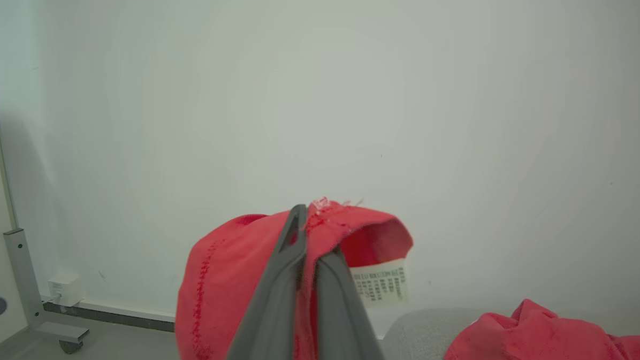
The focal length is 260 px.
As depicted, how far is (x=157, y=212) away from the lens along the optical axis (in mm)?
756

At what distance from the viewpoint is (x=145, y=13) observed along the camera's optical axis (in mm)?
666

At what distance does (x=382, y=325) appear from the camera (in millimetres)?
715

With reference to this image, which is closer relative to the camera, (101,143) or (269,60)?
(269,60)

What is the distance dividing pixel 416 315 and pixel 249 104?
606 millimetres

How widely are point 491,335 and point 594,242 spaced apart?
597 mm

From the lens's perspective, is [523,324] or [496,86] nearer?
[523,324]

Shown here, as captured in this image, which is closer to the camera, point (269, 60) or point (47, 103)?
point (269, 60)

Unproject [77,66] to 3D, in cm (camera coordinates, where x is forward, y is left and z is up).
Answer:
(70.6, 68.4, 32.2)

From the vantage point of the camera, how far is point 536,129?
0.612 meters

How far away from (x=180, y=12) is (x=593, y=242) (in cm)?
118.4

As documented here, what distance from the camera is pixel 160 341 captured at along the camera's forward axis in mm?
776

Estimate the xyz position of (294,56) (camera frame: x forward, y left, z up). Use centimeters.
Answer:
(64.9, 6.3, 29.7)

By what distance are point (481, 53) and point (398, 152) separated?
280mm

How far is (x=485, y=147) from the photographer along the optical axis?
0.632 metres

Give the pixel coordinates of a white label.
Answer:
(380, 283)

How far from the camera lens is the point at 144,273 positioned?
2.613ft

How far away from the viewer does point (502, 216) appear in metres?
0.651
